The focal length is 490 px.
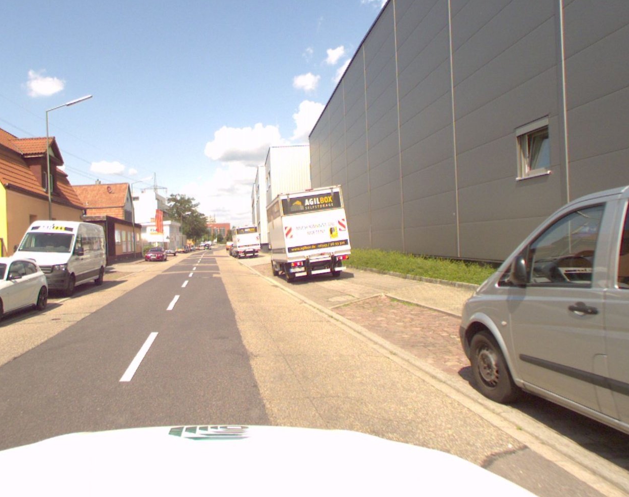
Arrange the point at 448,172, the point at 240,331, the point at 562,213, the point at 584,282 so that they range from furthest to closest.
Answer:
the point at 448,172 > the point at 240,331 > the point at 562,213 > the point at 584,282

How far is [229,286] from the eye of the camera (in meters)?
17.5

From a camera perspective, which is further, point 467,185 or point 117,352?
point 467,185

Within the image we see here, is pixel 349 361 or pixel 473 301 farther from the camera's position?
pixel 349 361

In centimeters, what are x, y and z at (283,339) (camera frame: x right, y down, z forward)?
(-56, 141, 787)

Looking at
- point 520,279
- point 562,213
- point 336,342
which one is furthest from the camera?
point 336,342

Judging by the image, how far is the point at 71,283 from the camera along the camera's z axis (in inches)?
591

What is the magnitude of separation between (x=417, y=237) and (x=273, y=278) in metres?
6.02

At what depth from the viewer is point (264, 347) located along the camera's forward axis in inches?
285

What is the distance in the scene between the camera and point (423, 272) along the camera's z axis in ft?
53.6

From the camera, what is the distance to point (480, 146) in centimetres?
1468

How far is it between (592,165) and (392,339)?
5.28 m

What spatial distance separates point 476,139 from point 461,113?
125cm

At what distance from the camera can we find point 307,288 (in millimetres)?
16406

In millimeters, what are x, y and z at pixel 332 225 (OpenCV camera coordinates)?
(435, -808, 17889)

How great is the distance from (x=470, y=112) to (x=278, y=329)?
9.29 m

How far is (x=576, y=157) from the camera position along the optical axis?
10.8 meters

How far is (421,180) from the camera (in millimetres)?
18838

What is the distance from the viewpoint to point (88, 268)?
1689cm

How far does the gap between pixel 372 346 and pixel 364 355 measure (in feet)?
2.26

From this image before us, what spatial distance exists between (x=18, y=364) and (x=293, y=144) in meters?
46.4

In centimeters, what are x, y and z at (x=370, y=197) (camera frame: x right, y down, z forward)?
(246, -253, 2587)

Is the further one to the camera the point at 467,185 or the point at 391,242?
the point at 391,242
